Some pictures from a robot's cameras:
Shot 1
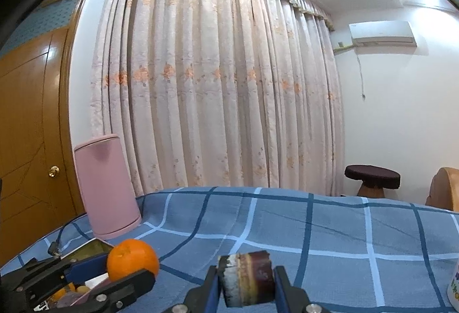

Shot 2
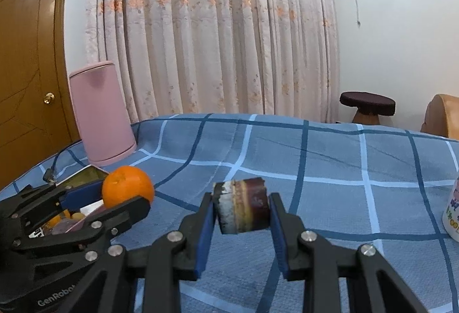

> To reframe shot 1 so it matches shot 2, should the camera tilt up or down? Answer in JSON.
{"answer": "down"}
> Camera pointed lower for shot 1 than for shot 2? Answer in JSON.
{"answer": "no"}
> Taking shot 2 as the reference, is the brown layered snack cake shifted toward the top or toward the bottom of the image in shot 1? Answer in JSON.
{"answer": "toward the bottom"}
